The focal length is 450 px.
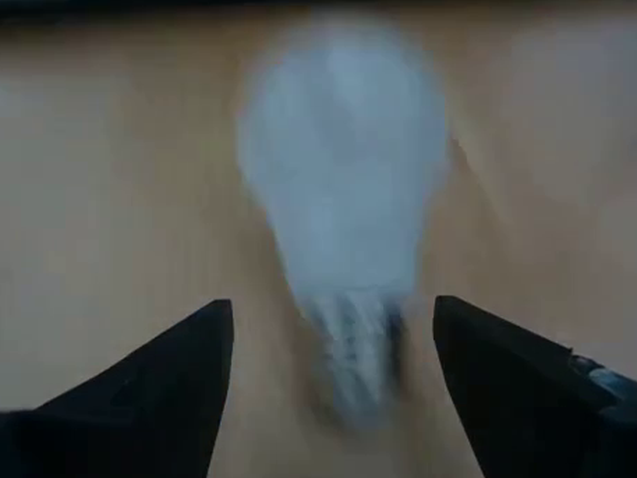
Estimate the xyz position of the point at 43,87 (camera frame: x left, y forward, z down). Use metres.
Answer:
(0.108, 0.171, -0.060)

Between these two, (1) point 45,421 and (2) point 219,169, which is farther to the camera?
(2) point 219,169

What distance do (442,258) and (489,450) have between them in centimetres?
6.5

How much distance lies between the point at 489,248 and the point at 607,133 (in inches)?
2.97

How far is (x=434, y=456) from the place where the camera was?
0.110 meters

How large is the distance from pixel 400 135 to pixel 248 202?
6.2 centimetres

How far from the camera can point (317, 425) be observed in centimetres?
11.2

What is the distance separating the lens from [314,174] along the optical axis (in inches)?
6.07

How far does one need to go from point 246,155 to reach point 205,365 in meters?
0.092

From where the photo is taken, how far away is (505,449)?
7.9cm

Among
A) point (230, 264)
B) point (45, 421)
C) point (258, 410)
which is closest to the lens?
point (45, 421)

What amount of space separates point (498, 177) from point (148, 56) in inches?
5.73

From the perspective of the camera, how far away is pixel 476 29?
204 millimetres

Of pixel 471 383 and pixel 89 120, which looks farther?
pixel 89 120

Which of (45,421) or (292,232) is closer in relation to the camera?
(45,421)

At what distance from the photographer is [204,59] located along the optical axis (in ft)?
0.603

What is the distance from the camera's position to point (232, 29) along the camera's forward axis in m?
0.196

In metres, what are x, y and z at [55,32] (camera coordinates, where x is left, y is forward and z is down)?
(0.115, 0.189, -0.090)

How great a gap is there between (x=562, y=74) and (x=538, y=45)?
20 millimetres

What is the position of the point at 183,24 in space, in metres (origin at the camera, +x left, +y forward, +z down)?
(0.060, 0.196, -0.095)

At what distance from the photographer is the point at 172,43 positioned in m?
0.188

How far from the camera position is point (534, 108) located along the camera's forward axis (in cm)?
17.8

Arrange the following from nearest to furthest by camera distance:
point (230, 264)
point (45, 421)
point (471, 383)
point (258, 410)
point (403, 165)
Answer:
point (45, 421)
point (471, 383)
point (258, 410)
point (230, 264)
point (403, 165)
